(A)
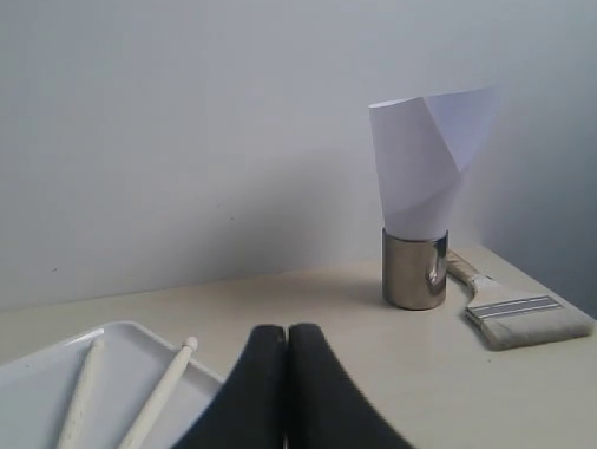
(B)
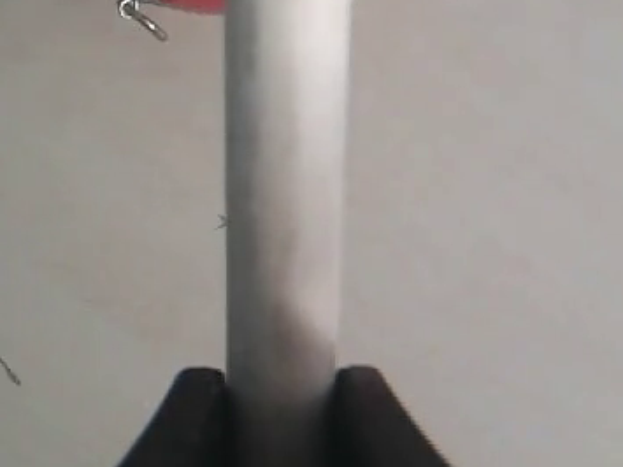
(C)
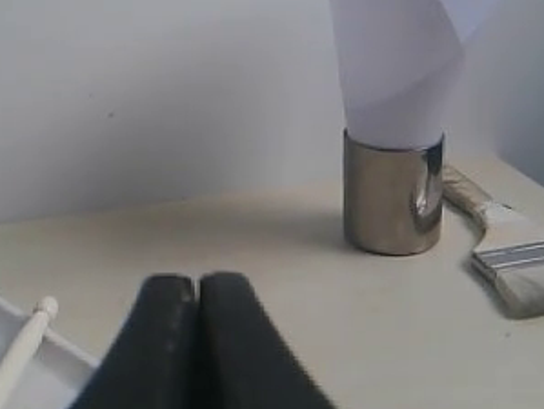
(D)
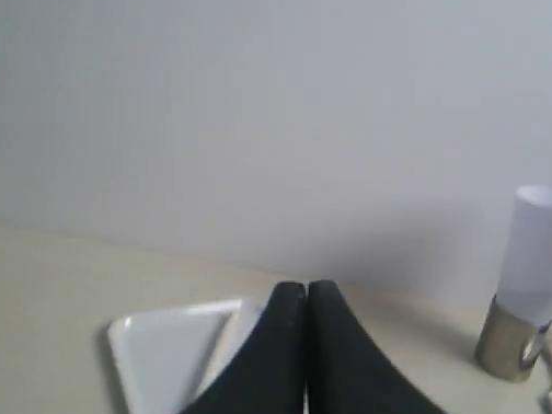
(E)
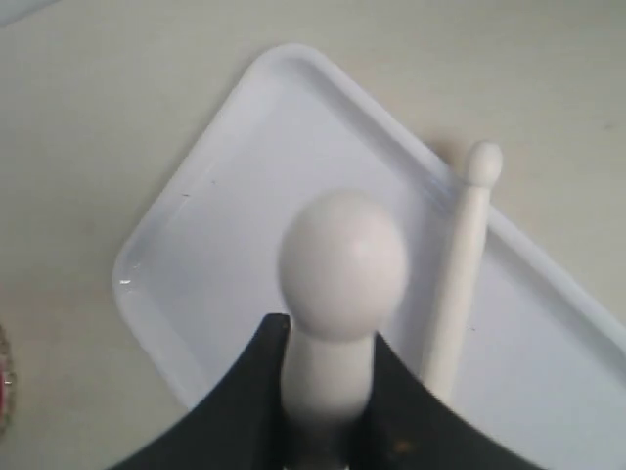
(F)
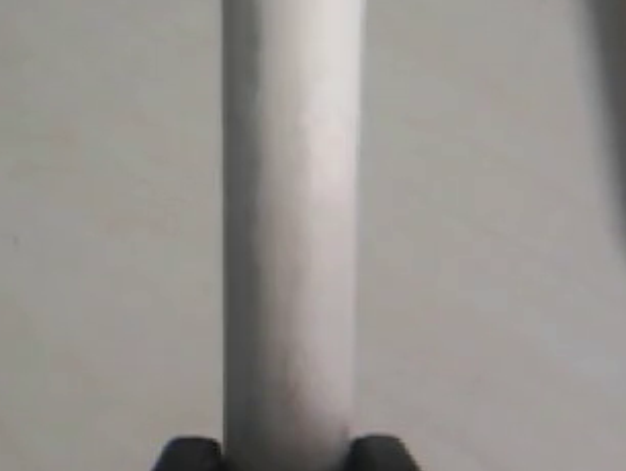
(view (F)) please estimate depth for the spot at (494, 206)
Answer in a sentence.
The depth is 11.8 in.
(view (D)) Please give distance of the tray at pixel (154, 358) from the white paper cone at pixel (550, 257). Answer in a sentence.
My estimate is 17.0 in.
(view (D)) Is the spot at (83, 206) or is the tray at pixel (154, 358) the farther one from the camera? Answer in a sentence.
The spot at (83, 206) sits farther back.
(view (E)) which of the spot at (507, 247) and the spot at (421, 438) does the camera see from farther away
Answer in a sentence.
The spot at (507, 247) is further away.
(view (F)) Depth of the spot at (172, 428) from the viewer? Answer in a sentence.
I'd say 11.7 in.
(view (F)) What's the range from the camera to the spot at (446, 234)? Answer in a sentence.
The depth is 11.8 in.
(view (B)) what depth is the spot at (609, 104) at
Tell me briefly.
12.9 in.
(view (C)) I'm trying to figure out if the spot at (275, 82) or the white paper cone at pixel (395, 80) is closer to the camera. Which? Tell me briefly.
Going with the white paper cone at pixel (395, 80).
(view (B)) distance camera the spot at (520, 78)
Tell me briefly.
Close to 12.9 in.
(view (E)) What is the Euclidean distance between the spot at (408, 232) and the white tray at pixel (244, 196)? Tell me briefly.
Straight line: 3.6 in.
